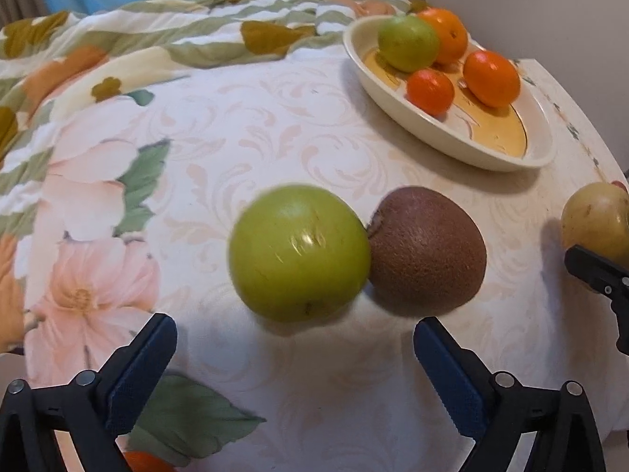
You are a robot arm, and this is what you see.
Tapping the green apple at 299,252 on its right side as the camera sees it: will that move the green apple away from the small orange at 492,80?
Yes
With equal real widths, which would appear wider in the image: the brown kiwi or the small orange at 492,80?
The brown kiwi
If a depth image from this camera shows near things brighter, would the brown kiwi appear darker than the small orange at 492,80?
No
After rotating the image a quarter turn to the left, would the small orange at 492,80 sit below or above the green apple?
Above
